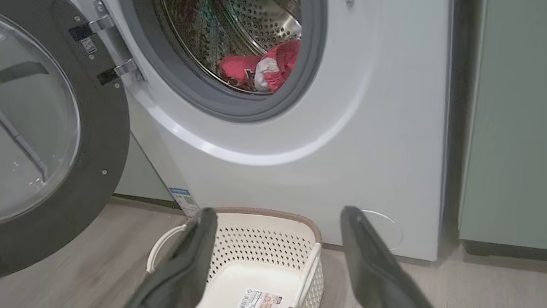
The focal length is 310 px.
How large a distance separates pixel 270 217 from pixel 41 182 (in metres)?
0.388

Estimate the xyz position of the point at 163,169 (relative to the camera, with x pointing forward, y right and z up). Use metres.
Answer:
(0.756, -0.263, -0.039)

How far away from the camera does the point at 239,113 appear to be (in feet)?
1.860

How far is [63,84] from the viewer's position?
0.513m

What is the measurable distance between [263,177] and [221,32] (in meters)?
0.469

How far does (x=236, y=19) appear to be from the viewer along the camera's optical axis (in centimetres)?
88.8

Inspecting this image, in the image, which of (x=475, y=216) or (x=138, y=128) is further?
(x=138, y=128)

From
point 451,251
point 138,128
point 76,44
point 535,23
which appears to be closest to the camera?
point 535,23

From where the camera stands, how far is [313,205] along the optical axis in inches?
23.42

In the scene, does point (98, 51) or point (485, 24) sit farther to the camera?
point (98, 51)

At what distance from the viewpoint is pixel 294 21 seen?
2.676 ft

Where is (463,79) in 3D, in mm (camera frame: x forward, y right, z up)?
(391, 235, 91)

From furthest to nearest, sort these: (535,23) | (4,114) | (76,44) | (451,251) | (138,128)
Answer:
(138,128)
(451,251)
(76,44)
(4,114)
(535,23)

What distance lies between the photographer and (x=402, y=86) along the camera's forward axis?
396mm

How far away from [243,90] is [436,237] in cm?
44.5

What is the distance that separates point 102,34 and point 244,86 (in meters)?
0.259

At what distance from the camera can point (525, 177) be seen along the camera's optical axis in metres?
0.406

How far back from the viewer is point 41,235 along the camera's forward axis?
0.495m

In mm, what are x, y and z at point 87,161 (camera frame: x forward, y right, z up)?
(542, -321, -13)

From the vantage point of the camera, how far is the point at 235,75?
61.3 centimetres

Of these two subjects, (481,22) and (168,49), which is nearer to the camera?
(481,22)

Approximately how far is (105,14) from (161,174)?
0.360 meters

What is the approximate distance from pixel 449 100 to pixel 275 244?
41.6 centimetres
